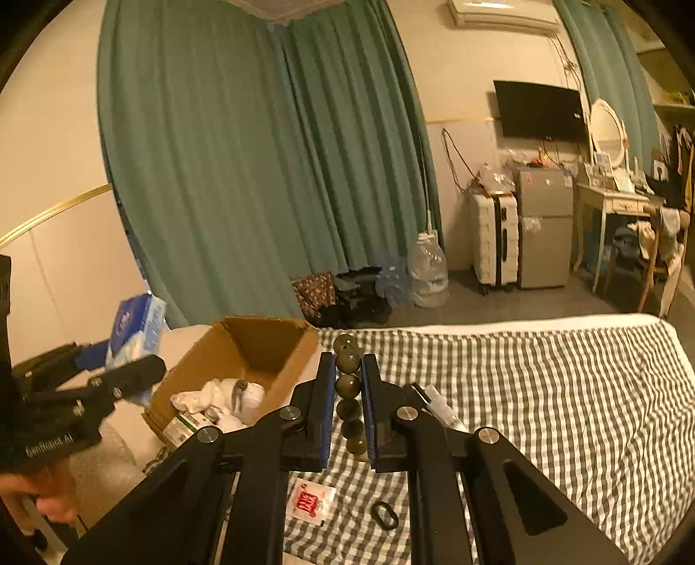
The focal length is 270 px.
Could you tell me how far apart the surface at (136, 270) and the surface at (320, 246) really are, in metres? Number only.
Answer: 1.517
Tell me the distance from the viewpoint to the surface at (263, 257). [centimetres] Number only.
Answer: 137.6
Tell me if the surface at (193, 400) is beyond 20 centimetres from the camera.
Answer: yes
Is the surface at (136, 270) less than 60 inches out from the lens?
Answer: yes
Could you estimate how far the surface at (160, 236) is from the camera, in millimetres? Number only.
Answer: 819
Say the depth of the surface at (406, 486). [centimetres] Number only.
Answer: 28.1
